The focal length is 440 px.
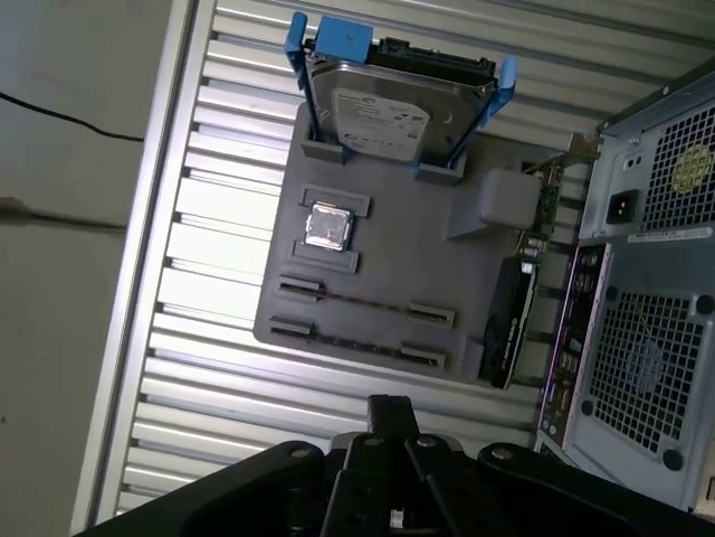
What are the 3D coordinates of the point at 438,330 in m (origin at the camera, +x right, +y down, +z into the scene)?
(0.067, 0.048, 0.371)

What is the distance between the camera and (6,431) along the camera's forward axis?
1215 millimetres

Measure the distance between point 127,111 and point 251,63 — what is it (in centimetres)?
103.1

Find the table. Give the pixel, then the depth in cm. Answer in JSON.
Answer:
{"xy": [223, 223], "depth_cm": 37.9}

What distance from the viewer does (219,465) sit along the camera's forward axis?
381 millimetres

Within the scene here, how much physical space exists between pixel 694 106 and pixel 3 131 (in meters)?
1.54

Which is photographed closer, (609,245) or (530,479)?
(530,479)

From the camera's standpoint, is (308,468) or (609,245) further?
(609,245)

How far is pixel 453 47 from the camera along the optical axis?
0.38m

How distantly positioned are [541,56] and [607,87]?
0.207 feet

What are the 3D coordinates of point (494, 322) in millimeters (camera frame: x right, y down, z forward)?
(102, 37, 331)

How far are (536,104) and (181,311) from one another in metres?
0.35

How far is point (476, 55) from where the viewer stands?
377 millimetres

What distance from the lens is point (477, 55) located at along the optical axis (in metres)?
0.38

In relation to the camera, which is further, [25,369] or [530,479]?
[25,369]

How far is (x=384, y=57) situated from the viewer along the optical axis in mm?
223

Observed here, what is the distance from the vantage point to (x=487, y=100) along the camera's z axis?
0.765 ft

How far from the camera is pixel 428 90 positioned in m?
0.23
